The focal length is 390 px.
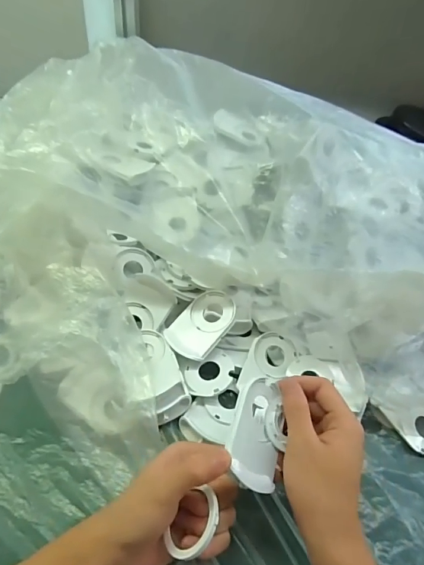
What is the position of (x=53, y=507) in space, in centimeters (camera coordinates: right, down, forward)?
(-13.6, 19.4, 33.5)

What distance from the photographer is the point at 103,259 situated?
1.482 feet

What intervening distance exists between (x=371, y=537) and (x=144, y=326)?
0.982ft

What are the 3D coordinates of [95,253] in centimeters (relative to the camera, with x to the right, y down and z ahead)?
(-13.5, -3.3, 44.8)

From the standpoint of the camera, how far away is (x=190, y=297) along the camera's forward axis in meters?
0.467

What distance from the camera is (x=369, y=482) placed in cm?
37.2

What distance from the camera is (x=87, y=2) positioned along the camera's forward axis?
1088mm

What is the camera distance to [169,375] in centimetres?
39.9

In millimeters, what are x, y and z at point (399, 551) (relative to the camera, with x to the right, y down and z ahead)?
(163, 233, 338)

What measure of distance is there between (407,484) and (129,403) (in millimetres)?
279

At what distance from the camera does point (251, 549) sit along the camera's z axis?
1.076ft

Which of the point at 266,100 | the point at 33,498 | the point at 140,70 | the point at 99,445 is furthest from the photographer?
the point at 266,100

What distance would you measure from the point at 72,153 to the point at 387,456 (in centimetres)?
45.9

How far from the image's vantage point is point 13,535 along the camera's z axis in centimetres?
31.7

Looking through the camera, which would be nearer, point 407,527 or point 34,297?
point 407,527

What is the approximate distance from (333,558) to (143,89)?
1.845 feet

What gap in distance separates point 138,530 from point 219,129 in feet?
1.676

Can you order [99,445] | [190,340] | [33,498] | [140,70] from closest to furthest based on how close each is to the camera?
1. [33,498]
2. [99,445]
3. [190,340]
4. [140,70]

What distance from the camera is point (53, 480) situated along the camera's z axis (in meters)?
0.347

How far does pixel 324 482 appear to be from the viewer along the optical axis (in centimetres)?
28.0

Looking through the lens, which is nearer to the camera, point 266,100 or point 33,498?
point 33,498

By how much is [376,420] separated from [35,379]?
0.357 metres

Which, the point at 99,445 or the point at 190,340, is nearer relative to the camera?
the point at 99,445
